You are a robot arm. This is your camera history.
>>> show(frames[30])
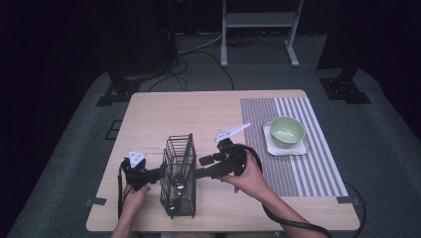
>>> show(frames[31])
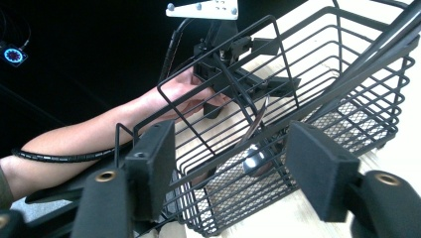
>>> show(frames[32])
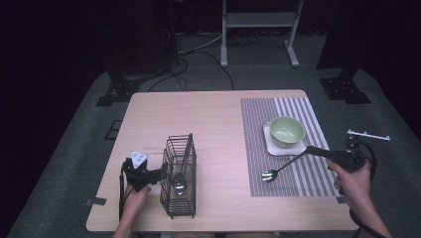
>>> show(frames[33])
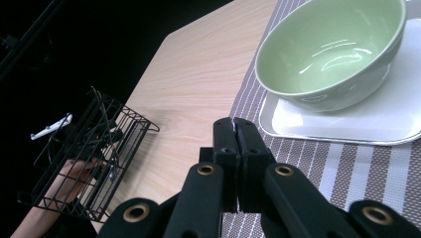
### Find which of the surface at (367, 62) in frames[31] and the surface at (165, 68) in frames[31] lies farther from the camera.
The surface at (165, 68) in frames[31].

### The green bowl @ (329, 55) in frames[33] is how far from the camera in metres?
0.235 m.

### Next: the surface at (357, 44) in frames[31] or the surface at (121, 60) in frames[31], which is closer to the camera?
The surface at (357, 44) in frames[31].

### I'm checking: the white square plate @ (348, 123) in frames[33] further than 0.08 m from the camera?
Yes.

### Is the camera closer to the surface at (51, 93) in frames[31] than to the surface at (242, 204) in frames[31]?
No.

